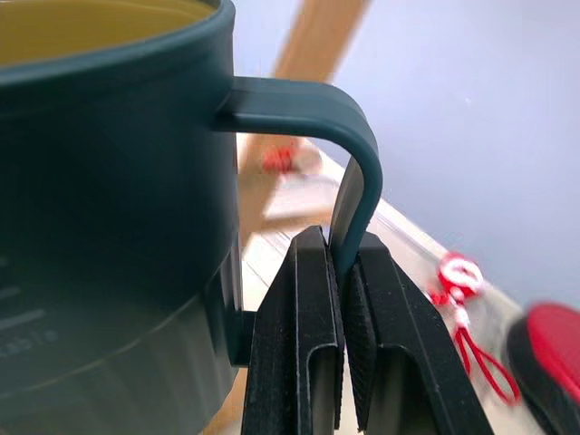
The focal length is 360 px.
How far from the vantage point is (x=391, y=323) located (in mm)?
62

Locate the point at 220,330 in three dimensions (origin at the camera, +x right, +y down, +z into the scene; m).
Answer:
(-0.017, 0.029, 0.092)

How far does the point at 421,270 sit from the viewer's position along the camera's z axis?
1.500ft

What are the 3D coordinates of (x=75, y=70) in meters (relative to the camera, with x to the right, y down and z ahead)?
(-0.028, -0.020, 0.048)

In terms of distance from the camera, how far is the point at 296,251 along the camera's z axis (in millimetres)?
76

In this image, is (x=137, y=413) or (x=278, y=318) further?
(x=137, y=413)

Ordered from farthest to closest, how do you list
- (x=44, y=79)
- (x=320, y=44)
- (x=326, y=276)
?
1. (x=320, y=44)
2. (x=326, y=276)
3. (x=44, y=79)

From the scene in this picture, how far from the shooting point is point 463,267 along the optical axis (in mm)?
433

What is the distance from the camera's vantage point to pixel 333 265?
0.076 meters

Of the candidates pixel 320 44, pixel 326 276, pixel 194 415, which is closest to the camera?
pixel 326 276

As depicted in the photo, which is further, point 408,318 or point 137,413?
point 137,413

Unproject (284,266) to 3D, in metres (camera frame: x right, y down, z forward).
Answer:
(0.000, 0.010, 0.076)

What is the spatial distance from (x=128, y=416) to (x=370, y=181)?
0.264 ft

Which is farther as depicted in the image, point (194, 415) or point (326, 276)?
point (194, 415)

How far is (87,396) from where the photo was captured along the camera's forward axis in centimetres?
7.7

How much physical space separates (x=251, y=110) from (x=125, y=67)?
21mm

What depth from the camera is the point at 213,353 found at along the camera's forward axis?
0.312 feet

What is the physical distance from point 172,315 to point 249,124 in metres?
0.043

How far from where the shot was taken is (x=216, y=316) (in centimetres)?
8.7

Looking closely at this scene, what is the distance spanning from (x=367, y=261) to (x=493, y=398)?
1.181ft

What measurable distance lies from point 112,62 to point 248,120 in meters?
0.022

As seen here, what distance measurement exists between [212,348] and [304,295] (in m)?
0.041

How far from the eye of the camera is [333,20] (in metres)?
0.145
